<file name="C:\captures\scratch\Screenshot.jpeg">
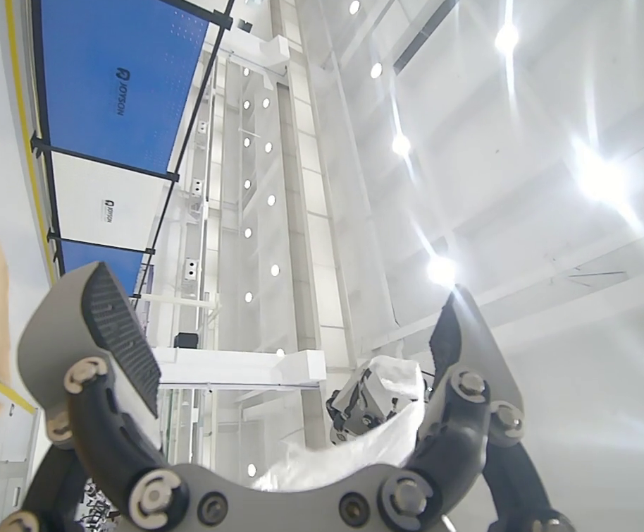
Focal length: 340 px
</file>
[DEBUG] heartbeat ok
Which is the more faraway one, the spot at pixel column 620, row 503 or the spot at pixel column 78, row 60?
the spot at pixel column 620, row 503

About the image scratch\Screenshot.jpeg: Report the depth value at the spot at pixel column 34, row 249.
2.86 m

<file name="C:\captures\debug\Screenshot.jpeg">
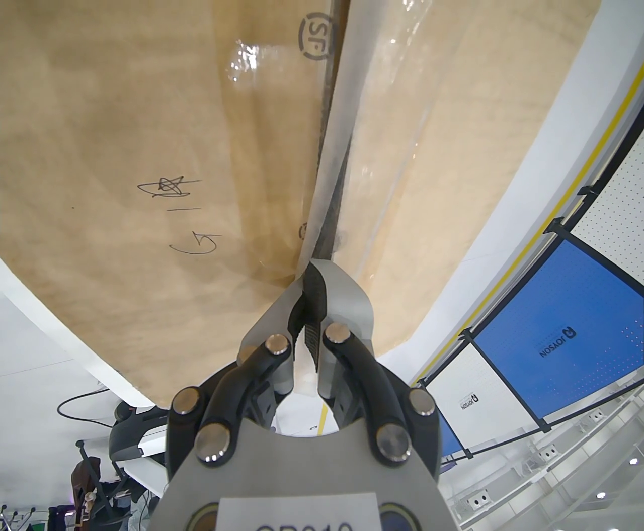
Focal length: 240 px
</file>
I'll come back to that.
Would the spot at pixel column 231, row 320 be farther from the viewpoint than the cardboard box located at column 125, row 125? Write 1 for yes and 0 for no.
1

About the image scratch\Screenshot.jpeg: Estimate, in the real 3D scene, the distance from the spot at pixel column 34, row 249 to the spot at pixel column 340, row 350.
5.08 m

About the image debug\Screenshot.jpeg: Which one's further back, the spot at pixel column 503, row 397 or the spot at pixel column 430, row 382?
the spot at pixel column 430, row 382

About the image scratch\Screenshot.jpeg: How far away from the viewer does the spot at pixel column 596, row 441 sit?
4.04 m

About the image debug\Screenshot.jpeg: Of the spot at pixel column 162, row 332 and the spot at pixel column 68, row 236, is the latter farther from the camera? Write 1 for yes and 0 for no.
0

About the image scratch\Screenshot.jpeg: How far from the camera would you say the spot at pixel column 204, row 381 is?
5.58 m

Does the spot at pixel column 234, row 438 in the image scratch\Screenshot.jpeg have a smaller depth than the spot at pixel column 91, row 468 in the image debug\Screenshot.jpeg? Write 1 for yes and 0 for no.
0

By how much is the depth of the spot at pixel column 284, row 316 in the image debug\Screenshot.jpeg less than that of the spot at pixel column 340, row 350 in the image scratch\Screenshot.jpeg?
6.38 m

